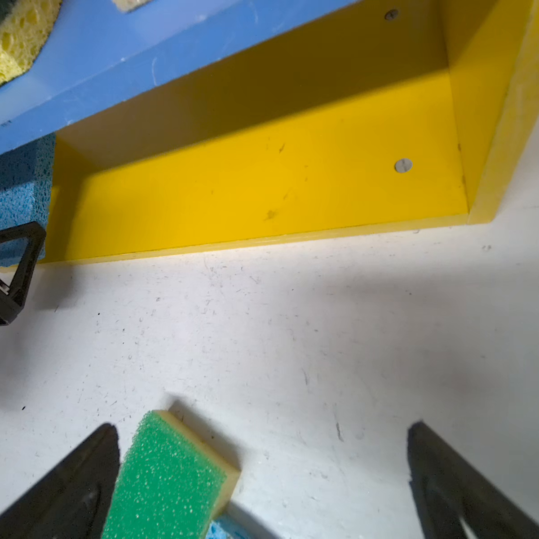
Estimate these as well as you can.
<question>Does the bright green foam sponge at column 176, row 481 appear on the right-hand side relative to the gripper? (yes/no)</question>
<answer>No</answer>
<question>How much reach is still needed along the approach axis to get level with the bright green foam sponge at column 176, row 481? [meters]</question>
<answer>0.041 m</answer>
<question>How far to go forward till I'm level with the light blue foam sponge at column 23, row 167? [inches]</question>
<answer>9.4 in</answer>
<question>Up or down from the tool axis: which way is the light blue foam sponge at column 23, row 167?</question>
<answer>Up</answer>
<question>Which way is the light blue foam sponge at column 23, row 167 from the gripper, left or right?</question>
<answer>Left</answer>
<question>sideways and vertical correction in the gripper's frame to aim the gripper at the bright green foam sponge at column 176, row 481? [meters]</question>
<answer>Left: 0.049 m, down: 0.097 m</answer>
